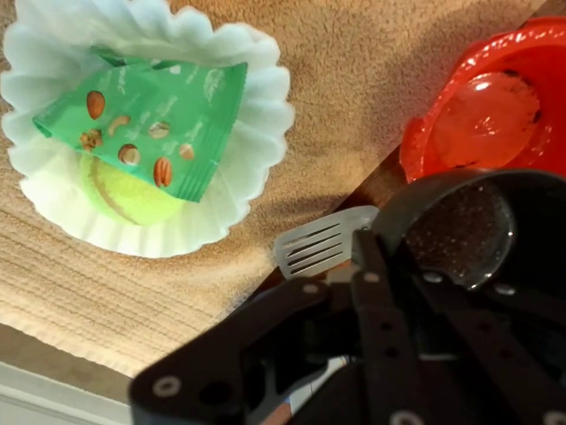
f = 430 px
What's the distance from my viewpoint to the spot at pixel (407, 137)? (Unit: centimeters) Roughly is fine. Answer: 26
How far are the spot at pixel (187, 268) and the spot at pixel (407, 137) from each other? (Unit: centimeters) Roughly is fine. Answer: 19
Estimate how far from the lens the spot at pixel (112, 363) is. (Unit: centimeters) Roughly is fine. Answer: 39
